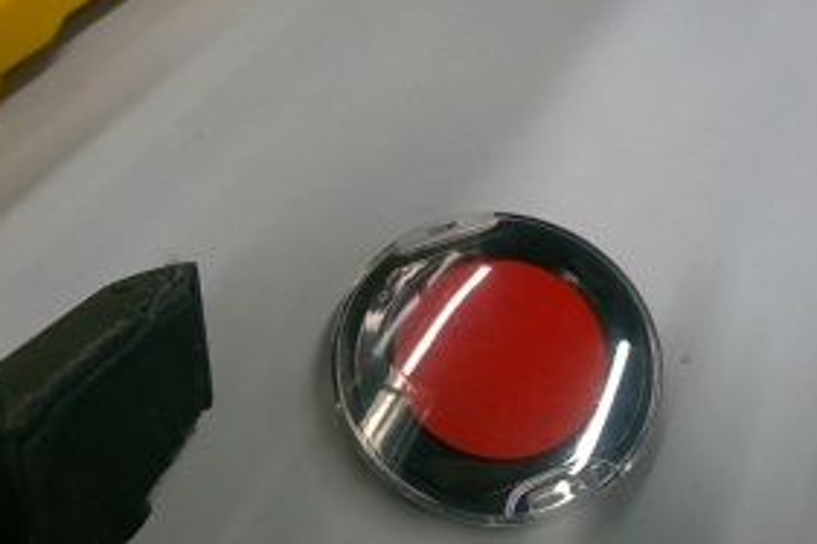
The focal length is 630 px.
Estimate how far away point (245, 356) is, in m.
0.125
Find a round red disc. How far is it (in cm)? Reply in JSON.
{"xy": [498, 338], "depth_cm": 12.0}
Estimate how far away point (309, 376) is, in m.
0.123
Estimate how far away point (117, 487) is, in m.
0.065
